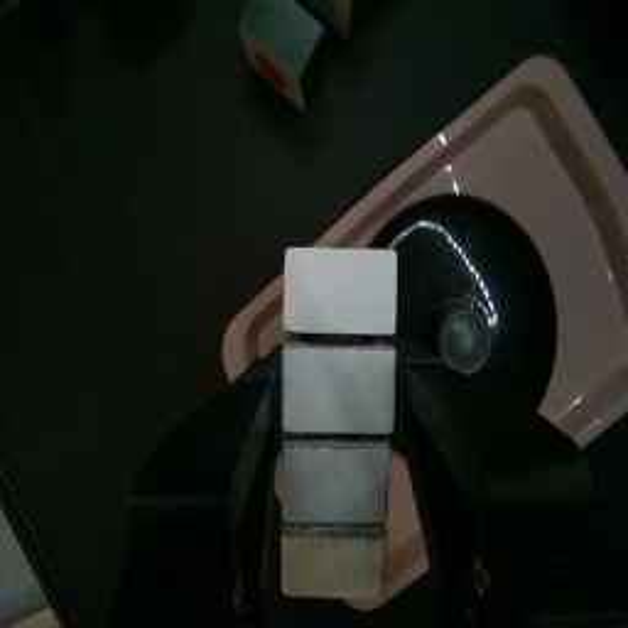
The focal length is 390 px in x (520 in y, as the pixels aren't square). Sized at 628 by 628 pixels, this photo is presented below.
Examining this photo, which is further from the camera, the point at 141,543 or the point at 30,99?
the point at 30,99

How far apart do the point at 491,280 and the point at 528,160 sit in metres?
0.06

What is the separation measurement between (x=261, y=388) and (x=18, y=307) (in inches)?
8.72

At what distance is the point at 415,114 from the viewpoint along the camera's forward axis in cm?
22.3

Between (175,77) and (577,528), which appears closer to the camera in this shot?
(577,528)

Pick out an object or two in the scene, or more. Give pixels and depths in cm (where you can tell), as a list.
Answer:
- dark round plate (504, 344)
- white sushi roll (342, 393)
- pink tray (528, 148): 22.0 cm

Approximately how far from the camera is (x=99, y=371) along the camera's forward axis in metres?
0.24

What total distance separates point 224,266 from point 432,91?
144 mm

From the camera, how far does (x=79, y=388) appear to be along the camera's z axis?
9.37 inches

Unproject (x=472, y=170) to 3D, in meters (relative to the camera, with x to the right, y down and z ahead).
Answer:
(0.091, -0.062, 0.220)

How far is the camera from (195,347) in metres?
0.23

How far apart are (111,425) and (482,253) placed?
23.5cm

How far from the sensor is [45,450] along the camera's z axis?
9.54 inches

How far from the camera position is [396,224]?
224 millimetres

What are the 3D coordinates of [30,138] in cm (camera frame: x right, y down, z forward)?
(-17.9, -8.4, 24.1)

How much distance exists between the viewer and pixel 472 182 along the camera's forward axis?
220mm

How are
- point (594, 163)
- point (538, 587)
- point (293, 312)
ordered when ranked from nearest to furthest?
point (538, 587), point (293, 312), point (594, 163)

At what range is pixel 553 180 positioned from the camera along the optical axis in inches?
8.65
